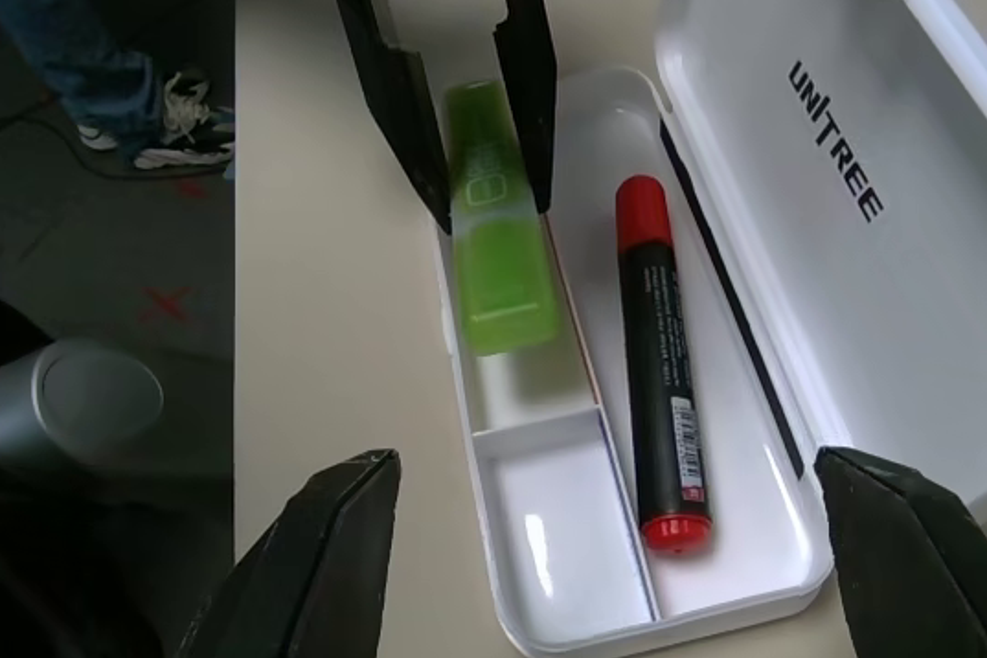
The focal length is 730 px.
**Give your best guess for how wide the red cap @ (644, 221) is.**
1.5 centimetres.

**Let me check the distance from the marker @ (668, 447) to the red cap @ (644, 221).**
7.7 centimetres.

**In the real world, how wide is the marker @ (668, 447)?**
1.6 centimetres.

